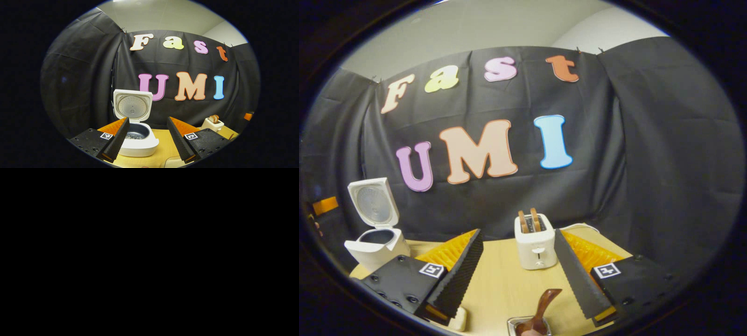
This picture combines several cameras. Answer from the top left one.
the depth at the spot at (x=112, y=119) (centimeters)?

71.4cm

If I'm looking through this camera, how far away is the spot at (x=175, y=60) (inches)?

25.7in

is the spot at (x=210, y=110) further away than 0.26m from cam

yes

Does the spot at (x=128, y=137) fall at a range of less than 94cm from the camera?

yes

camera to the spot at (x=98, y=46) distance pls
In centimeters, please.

43.7cm

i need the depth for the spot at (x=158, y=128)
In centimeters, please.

69.8cm

